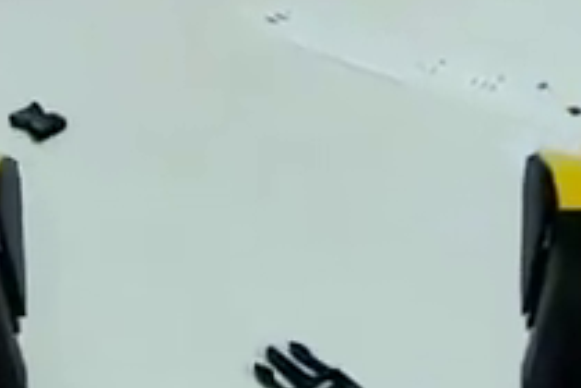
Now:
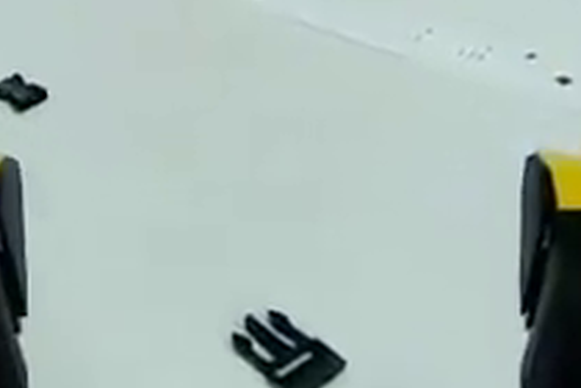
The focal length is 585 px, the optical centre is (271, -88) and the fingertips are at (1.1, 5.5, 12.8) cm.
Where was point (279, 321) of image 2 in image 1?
[300, 352]
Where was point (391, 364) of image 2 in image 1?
out of view
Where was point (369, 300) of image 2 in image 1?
[381, 327]
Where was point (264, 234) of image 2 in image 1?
[280, 264]
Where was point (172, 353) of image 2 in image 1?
[190, 381]
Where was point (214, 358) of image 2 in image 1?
[235, 387]
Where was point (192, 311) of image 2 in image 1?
[210, 342]
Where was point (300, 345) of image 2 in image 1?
[320, 374]
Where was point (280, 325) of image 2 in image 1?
[301, 356]
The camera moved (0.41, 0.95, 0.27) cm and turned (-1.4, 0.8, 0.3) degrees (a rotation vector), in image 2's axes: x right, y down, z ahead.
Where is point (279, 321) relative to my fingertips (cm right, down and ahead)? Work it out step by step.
Same point in image 1: (300, 352)
Lens distortion: too large to triangulate
Estimated depth ≈ 14.8 cm
Right of the camera ≈ 0.2 cm
Down from the camera ≈ 12.6 cm
Offset = (right, down, depth) − fingertips = (0.2, 12.6, 14.8) − (1.1, 5.5, 12.8) = (-0.9, 7.1, 2.0) cm
Is that point where the fingertips would close? no
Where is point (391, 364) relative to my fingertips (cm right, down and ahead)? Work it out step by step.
Same point in image 1: out of view, so can't triangulate
Estimated depth ≈ 13.5 cm
Right of the camera ≈ 3.6 cm
Down from the camera ≈ 13.7 cm
Offset = (right, down, depth) − fingertips = (3.6, 13.7, 13.5) − (1.1, 5.5, 12.8) = (2.5, 8.2, 0.7) cm
Is that point where the fingertips would close? no
